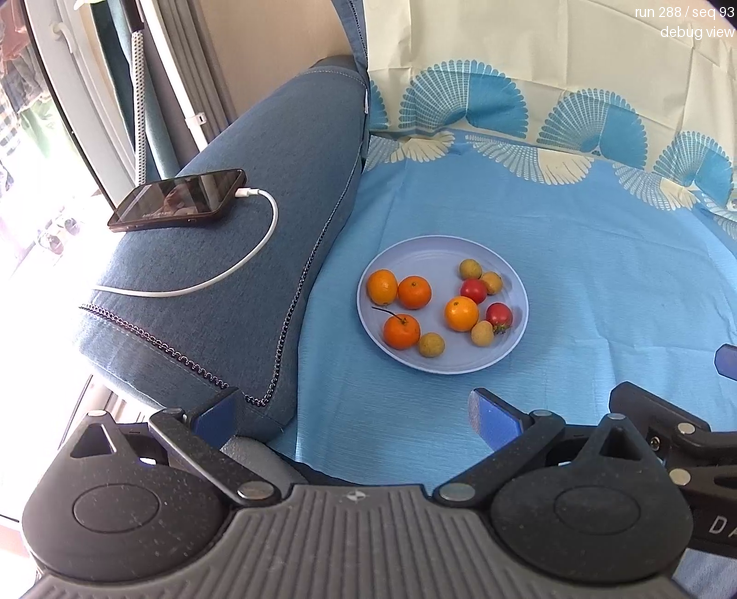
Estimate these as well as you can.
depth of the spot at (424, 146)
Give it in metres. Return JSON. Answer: {"answer_m": 0.614}
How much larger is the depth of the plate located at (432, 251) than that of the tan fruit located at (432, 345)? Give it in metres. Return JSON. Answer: {"answer_m": 0.090}
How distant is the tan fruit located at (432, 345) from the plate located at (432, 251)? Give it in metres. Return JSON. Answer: {"answer_m": 0.145}
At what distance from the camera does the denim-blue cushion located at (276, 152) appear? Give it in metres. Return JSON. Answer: {"answer_m": 0.385}
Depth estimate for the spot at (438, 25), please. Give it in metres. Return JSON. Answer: {"answer_m": 0.466}
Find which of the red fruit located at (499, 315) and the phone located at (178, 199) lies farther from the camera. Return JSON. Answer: {"answer": "red fruit"}
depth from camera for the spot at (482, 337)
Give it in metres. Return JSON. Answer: {"answer_m": 0.349}
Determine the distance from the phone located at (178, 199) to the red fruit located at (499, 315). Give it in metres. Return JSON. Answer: {"answer_m": 0.362}
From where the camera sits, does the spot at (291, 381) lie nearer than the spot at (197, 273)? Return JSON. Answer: {"answer": false}
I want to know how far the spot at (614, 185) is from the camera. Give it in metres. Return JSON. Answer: {"answer_m": 0.505}
